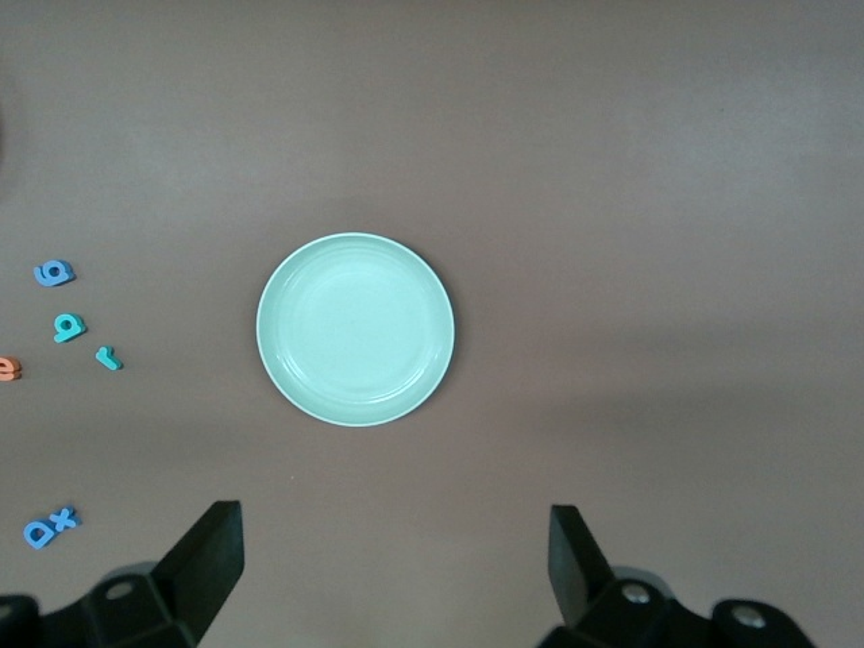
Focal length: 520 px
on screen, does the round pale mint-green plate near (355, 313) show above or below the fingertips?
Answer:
above
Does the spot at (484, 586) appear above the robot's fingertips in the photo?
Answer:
no
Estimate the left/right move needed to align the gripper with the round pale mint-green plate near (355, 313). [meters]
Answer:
left 0.068 metres
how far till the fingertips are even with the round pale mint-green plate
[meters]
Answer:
0.383 metres
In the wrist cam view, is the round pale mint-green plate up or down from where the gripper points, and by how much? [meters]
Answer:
up 0.028 metres
